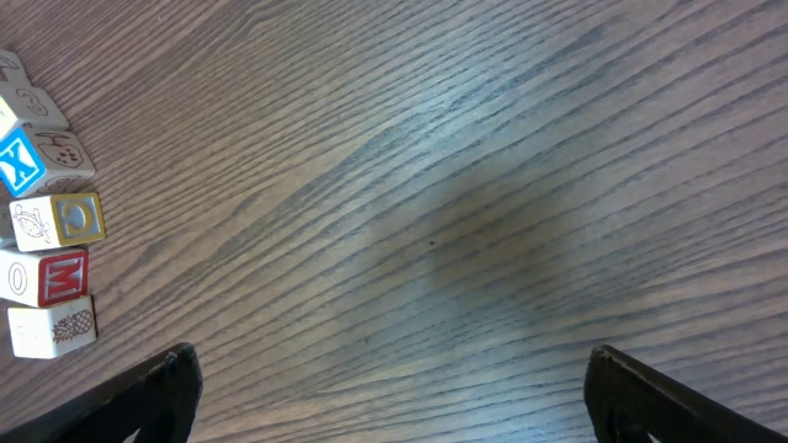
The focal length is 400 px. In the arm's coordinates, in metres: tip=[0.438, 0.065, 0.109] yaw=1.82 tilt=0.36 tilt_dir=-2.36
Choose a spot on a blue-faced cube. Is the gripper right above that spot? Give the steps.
Blue-faced cube: at (47, 166)
Spot straight below the gripper: (433, 261)
Gap right in the image ≈ -0.213 m
Gap up in the image ≈ 0.047 m
Image right, in the arm's axes = (cos(yaw), sin(yaw)) = (cos(1.82), sin(1.82)) = (-0.247, 0.969)
Image up, in the arm's axes = (-sin(yaw), cos(yaw)) = (-0.969, -0.247)
Move = gap right * image right + gap up * image up = -0.213 * (-0.247, 0.969) + 0.047 * (-0.969, -0.247) = (0.007, -0.218) m
Target = tip + move = (0.438, 0.065) + (0.007, -0.218) = (0.445, -0.153) m
Length of the move = sqrt(0.007^2 + (-0.218)^2) = 0.218 m
Lined up (within 0.02 m)? 0.218 >= 0.02, so no
